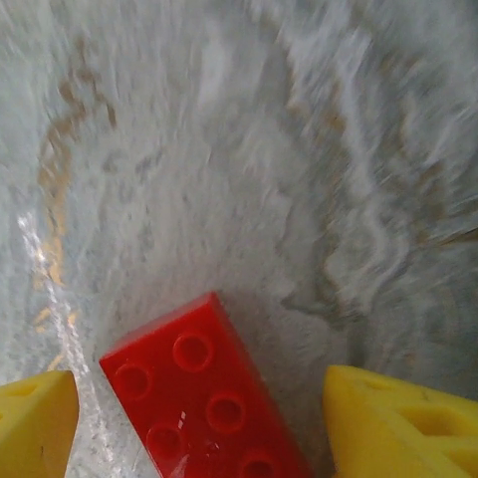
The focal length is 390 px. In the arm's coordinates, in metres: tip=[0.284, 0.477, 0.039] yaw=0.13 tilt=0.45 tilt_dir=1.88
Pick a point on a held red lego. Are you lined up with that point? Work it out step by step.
Held red lego: at (194, 388)
Spot straight below the gripper: (199, 386)
Offset right in the image ~ -0.001 m
Offset up in the image ~ 0.001 m
Image right, in the arm's axes = (cos(yaw), sin(yaw)) = (cos(0.13), sin(0.13)) = (0.992, 0.130)
Image up, in the arm's axes = (-sin(yaw), cos(yaw)) = (-0.130, 0.992)
Move = offset right * image right + offset up * image up = -0.001 * (0.992, 0.130) + 0.001 * (-0.130, 0.992) = (-0.001, 0.001) m
New position = tip + move = (0.284, 0.477) + (-0.001, 0.001) = (0.283, 0.478) m
Length of the move = sqrt((-0.001)**2 + 0.001**2) = 0.001 m
Lined up (within 0.02 m)? 0.001 < 0.02, so yes
